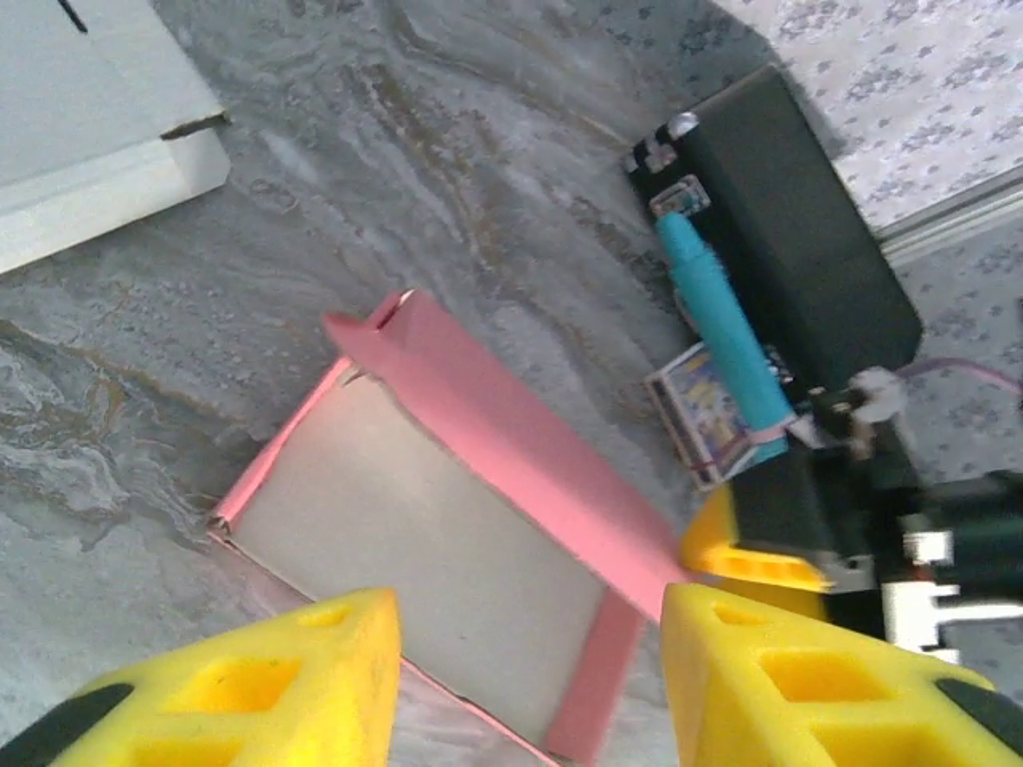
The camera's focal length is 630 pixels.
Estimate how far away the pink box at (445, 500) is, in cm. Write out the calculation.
Physical span ~ 21.1 cm
Endpoints: (304, 404), (640, 633)
Apparent span = sqrt((640 - 304)**2 + (633 - 404)**2) = 407 px
Distance = focal length * physical span / apparent span = 630 * 21.1 / 407 = 32.7 cm
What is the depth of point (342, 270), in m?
0.31
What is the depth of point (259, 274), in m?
0.29
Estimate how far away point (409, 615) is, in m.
0.29
